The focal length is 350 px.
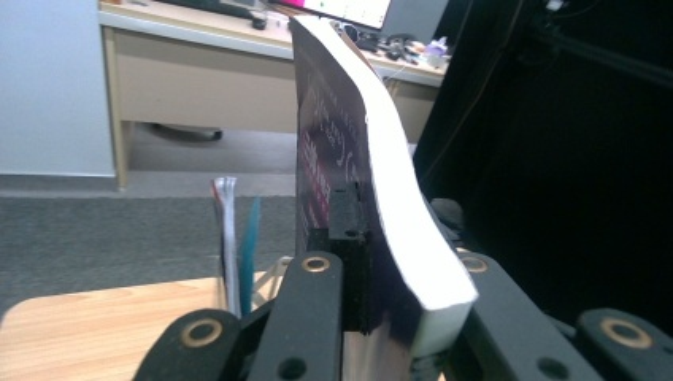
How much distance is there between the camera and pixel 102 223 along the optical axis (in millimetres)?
1346

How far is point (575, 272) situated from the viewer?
4.085ft

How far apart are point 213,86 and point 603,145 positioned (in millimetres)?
1458

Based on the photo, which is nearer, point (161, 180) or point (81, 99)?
point (81, 99)

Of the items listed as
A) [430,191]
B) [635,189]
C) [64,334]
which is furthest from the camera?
[430,191]

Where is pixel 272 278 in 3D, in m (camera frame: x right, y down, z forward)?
(-0.084, 0.113, 0.442)

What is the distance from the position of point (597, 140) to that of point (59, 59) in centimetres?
185.8

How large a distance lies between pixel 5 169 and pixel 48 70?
0.466 meters

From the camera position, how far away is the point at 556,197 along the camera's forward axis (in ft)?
4.332

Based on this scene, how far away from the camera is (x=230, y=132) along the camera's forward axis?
2170mm

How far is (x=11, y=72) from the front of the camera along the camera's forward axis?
1.135 meters

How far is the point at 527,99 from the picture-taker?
4.708 feet

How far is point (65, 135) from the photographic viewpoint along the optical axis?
1.310m

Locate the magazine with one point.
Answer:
(381, 183)

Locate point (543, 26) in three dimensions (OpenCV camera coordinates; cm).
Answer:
(78.0, -62.1, 129.1)

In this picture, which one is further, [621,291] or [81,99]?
[81,99]

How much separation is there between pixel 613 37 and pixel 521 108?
40.0cm

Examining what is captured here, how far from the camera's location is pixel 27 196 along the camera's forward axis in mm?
1357
